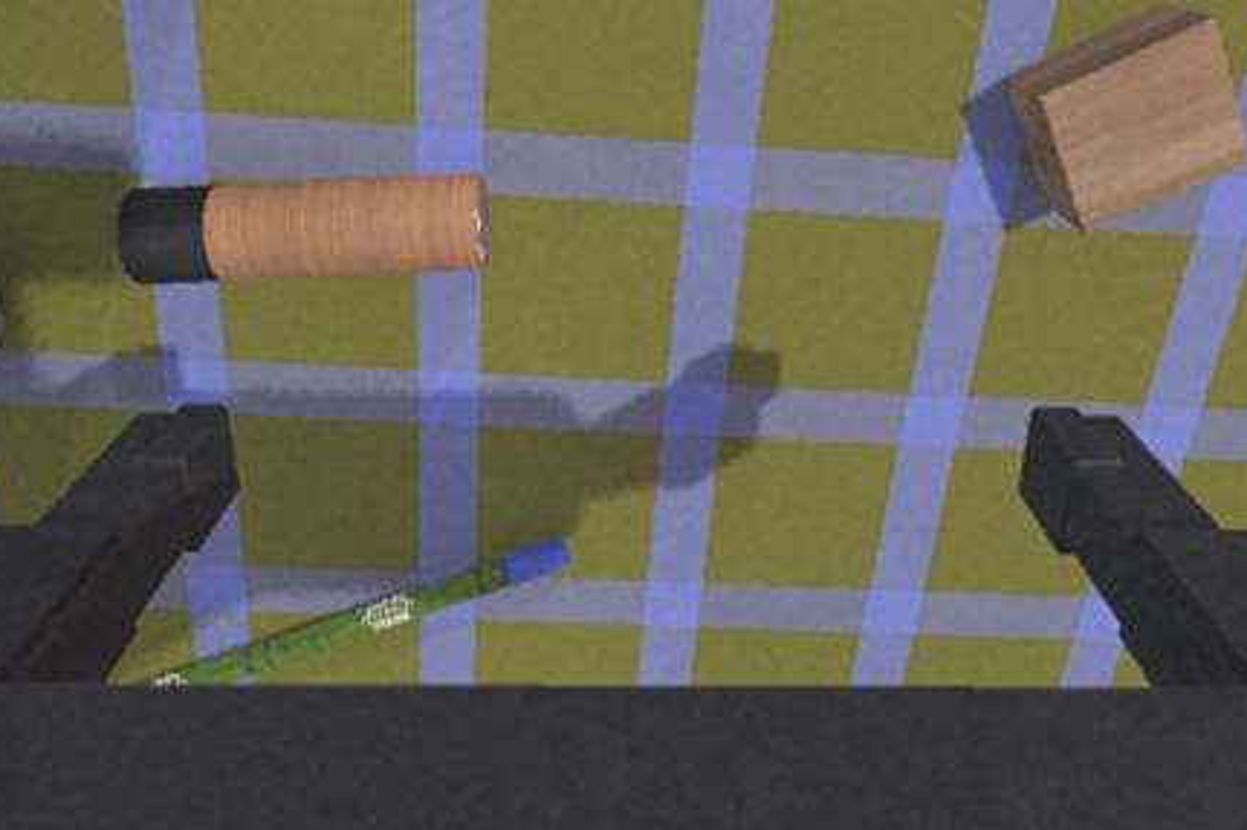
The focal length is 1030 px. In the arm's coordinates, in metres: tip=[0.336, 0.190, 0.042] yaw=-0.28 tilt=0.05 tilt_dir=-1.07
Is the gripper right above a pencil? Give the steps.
Pencil: at (383, 614)
Spot straight below the gripper: (618, 260)
Offset right in the picture ≈ -0.054 m
Offset up in the picture ≈ -0.083 m
Picture right, in the arm's axes = (cos(yaw), sin(yaw)) = (cos(-0.28), sin(-0.28)) = (0.961, -0.276)
Picture up, in the arm's axes = (-sin(yaw), cos(yaw)) = (0.276, 0.961)
Move = offset right × picture right + offset up × picture up = -0.054 × (0.961, -0.276) + (-0.083) × (0.276, 0.961) = (-0.075, -0.065) m
Goal = tip + move = (0.336, 0.190) + (-0.075, -0.065) = (0.261, 0.125) m
Length of the move = √((-0.075)² + (-0.065)²) = 0.099 m
Lined up (within 0.02 m)? 0.099 ≥ 0.02, so no
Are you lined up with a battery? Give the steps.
Battery: at (305, 229)
Spot straight below the gripper: (618, 260)
Offset right in the picture ≈ -0.057 m
Offset up in the picture ≈ 0.014 m
Picture right, in the arm's axes = (cos(yaw), sin(yaw)) = (cos(-0.28), sin(-0.28)) = (0.961, -0.276)
Picture up, in the arm's axes = (-sin(yaw), cos(yaw)) = (0.276, 0.961)
Move = offset right × picture right + offset up × picture up = -0.057 × (0.961, -0.276) + 0.014 × (0.276, 0.961) = (-0.051, 0.029) m
Goal = tip + move = (0.336, 0.190) + (-0.051, 0.029) = (0.285, 0.219) m
Length of the move = √((-0.051)² + 0.029²) = 0.059 m
Lined up (within 0.02 m)? 0.059 ≥ 0.02, so no
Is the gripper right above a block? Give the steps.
Block: at (1129, 117)
Spot straight below the gripper: (618, 260)
Offset right in the picture ≈ 0.089 m
Offset up in the picture ≈ 0.034 m
Picture right, in the arm's axes = (cos(yaw), sin(yaw)) = (cos(-0.28), sin(-0.28)) = (0.961, -0.276)
Picture up, in the arm's axes = (-sin(yaw), cos(yaw)) = (0.276, 0.961)
Move = offset right × picture right + offset up × picture up = 0.089 × (0.961, -0.276) + 0.034 × (0.276, 0.961) = (0.095, 0.008) m
Goal = tip + move = (0.336, 0.190) + (0.095, 0.008) = (0.431, 0.198) m
Length of the move = √(0.095² + 0.008²) = 0.095 m
Lined up (within 0.02 m)? 0.095 ≥ 0.02, so no
